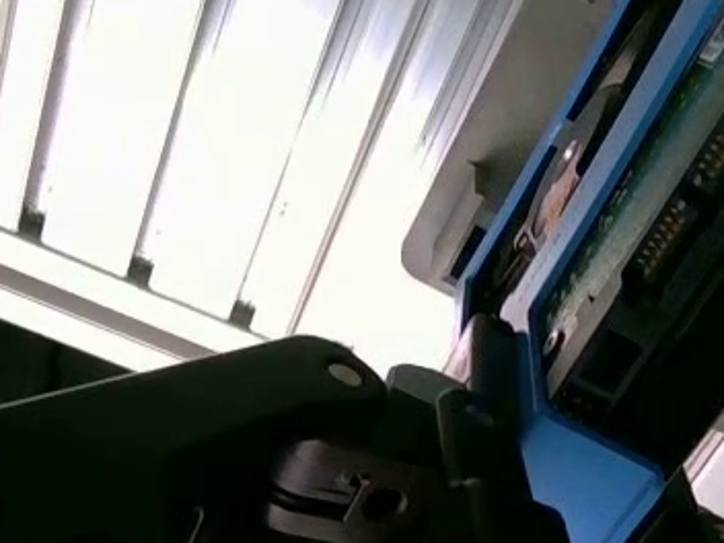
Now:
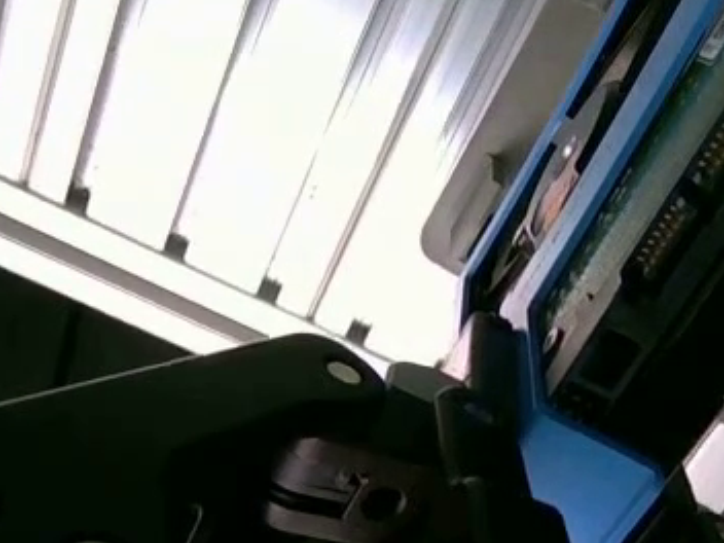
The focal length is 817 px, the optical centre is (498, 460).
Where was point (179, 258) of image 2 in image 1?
[144, 283]
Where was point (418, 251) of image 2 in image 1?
[400, 267]
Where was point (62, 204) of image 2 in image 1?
[15, 231]
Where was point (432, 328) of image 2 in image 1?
[418, 343]
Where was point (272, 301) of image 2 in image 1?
[245, 326]
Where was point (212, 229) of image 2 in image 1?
[178, 251]
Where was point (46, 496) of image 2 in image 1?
on the gripper
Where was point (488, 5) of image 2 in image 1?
out of view
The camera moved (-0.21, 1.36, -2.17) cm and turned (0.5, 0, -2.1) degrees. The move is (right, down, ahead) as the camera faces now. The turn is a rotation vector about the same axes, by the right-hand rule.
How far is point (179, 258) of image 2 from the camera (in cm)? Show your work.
In image 1: (144, 283)
Lens distortion: small
With the camera's turn undone = (144, 283) rotated by (-0.5, 0, 2.1) degrees = (151, 278)
Shift in x = 151 - 179 = -28 px
Pixels from centre = 151 - 498 = -347 px
Depth = (focal length * move right - pixels from centre * move ahead) / shift = (817 * (-0.21) - (-347) * (-2.17)) / (-28) = (-171.57 - 752.99) / (-28) = -924.56 / (-28) = 33.0 cm
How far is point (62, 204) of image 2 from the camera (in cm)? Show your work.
In image 1: (15, 231)
Lens distortion: small
With the camera's turn undone = (15, 231) rotated by (-0.5, 0, 2.1) degrees = (25, 221)
Shift in x = 25 - 62 = -37 px
Pixels from centre = 25 - 498 = -473 px
Depth = (focal length * move right - pixels from centre * move ahead) / shift = (817 * (-0.21) - (-473) * (-2.17)) / (-37) = (-171.57 - 1026.41) / (-37) = -1197.98 / (-37) = 32.4 cm
